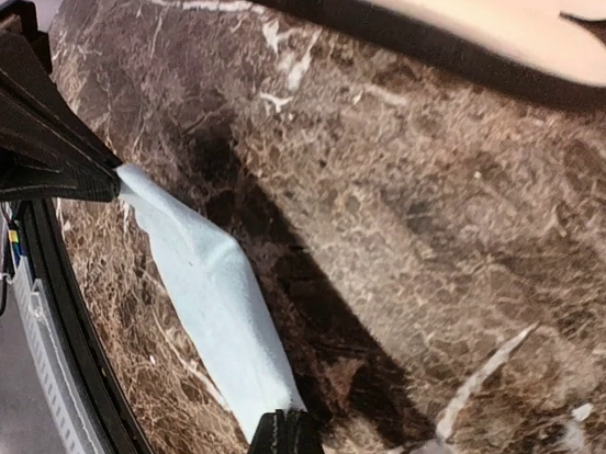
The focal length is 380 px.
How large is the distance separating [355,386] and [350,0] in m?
0.15

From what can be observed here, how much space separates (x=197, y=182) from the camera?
0.555ft

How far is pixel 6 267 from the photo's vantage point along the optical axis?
1.098ft

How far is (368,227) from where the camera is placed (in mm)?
122

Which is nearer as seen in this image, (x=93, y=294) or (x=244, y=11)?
(x=244, y=11)

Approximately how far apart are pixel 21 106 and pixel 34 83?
0.01 m

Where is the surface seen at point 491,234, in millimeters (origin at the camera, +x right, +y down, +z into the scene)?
(55, 2, 100)

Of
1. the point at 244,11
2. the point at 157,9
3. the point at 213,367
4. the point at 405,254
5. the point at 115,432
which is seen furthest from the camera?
the point at 157,9

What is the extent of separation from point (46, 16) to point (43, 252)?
374mm

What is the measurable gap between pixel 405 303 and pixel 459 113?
6.2cm

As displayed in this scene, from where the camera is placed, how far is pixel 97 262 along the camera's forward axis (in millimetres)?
216

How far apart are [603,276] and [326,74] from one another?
4.62 inches

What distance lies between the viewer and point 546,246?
91 mm

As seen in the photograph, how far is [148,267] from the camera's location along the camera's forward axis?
18.3 cm

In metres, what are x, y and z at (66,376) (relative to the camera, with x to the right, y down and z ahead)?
(-0.173, 0.110, 0.224)

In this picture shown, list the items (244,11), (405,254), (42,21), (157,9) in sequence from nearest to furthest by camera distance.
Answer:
(405,254)
(244,11)
(157,9)
(42,21)

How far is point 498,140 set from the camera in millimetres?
101

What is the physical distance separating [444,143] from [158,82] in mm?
168

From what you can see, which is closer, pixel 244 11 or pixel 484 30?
pixel 484 30

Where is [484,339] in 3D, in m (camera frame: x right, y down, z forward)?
(0.053, 0.032, 0.097)

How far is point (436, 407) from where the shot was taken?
0.333 ft

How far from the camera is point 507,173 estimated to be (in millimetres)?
99

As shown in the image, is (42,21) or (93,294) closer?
(93,294)
